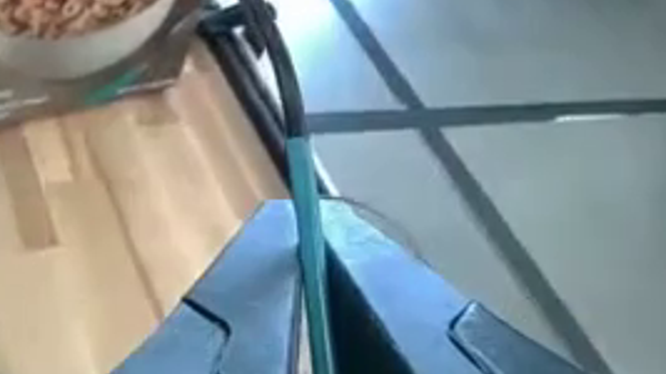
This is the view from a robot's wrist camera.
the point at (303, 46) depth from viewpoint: 2.3 metres
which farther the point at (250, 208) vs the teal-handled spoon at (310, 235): the point at (250, 208)
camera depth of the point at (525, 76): 2.7 metres
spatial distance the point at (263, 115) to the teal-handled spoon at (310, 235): 0.6 metres
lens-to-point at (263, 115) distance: 0.7 metres
